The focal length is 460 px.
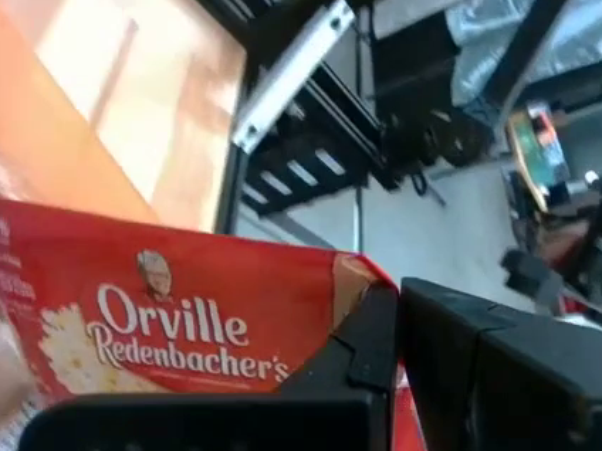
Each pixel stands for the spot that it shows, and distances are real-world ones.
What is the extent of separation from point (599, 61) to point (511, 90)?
2339mm

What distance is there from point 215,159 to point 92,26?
11.6 cm

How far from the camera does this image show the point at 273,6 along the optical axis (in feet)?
1.336

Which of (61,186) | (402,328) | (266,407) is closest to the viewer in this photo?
(266,407)

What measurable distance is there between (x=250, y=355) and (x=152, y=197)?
0.672 ft

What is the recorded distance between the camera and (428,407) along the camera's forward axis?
73 millimetres

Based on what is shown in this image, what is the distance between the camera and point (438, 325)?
0.071 metres

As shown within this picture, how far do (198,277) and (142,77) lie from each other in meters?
0.244

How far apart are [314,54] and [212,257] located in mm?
310

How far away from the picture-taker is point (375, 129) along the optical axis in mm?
578

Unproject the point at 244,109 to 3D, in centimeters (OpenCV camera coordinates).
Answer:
(-4.6, -9.7, 39.1)

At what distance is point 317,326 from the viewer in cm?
11.6

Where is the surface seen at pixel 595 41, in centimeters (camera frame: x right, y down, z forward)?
(156.2, -97.9, 225.4)

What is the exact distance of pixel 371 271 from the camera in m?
0.107

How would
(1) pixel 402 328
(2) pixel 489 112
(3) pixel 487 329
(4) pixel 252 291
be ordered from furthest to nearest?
1. (2) pixel 489 112
2. (4) pixel 252 291
3. (1) pixel 402 328
4. (3) pixel 487 329

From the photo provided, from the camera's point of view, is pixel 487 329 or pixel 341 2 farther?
pixel 341 2

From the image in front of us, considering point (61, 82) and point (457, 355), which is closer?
point (457, 355)

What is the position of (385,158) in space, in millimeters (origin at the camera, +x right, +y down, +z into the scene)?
(112, -88, 595)

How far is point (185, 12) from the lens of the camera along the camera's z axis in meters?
0.373

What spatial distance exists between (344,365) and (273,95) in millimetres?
348

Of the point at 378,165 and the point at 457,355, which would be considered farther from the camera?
the point at 378,165

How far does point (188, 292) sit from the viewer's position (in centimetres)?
12.5

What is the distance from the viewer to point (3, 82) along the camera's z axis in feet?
0.801
